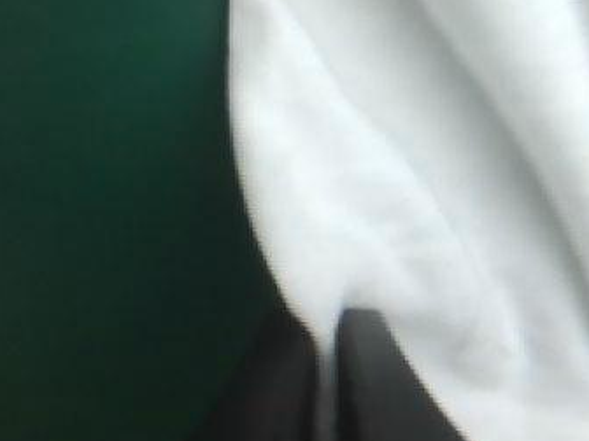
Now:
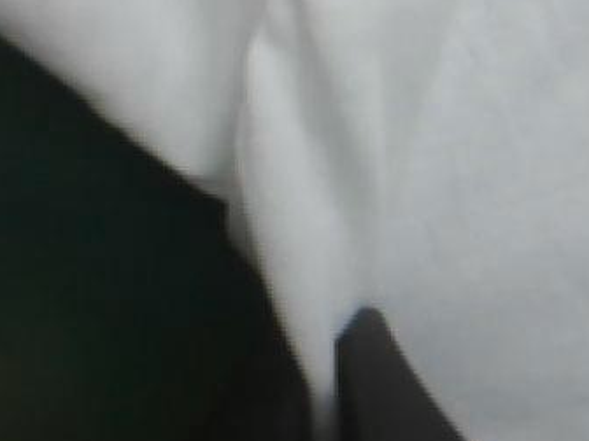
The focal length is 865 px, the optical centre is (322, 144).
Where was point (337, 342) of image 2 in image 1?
on the gripper
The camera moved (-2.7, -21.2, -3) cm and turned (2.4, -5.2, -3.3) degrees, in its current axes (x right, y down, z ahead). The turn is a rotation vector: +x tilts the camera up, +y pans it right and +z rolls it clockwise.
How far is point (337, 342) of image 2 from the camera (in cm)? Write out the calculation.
In image 1: it moves with the camera, so can't triangulate
Depth by eye ≈ 10.5 cm
